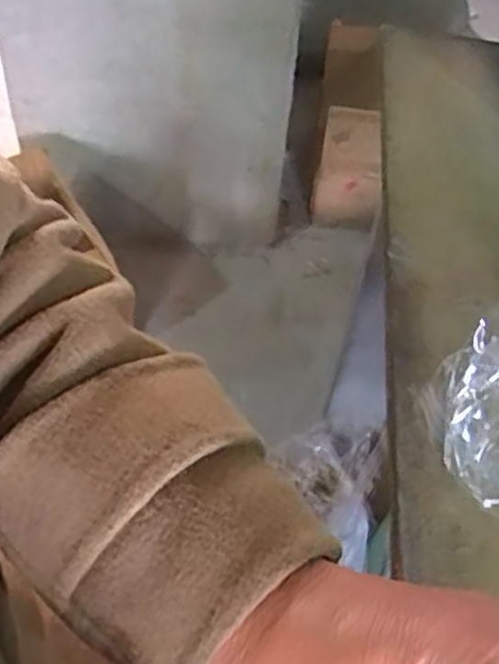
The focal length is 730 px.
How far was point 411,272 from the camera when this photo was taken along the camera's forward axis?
1.453 feet

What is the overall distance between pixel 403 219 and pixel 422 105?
5.06 inches

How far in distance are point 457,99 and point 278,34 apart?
543mm

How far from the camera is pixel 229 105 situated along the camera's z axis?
1.128 metres

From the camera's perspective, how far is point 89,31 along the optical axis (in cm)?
102.7

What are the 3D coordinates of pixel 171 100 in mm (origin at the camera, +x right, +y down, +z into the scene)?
(-117, -353, 1117)

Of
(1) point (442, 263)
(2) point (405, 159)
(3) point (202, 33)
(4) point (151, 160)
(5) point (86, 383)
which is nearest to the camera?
(5) point (86, 383)

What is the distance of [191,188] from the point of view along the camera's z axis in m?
1.235

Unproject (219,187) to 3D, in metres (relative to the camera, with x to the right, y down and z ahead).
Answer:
(-0.048, -0.247, 1.245)

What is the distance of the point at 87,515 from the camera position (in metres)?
0.247

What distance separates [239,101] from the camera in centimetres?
112.2

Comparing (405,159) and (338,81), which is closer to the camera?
(405,159)

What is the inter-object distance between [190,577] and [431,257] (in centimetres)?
28.5

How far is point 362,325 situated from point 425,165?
27.4 centimetres

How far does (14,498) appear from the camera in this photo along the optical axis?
25.9 centimetres

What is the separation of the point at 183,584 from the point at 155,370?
8.6 centimetres

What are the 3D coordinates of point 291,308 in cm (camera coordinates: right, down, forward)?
(7.7, -4.4, 131.0)

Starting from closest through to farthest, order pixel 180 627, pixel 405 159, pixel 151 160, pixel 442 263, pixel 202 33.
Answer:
pixel 180 627, pixel 442 263, pixel 405 159, pixel 202 33, pixel 151 160

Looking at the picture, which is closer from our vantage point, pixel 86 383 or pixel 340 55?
pixel 86 383

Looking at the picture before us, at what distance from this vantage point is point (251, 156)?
1213 millimetres

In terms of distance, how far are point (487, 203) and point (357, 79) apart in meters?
0.966

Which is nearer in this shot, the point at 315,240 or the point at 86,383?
the point at 86,383

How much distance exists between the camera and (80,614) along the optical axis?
0.839 feet
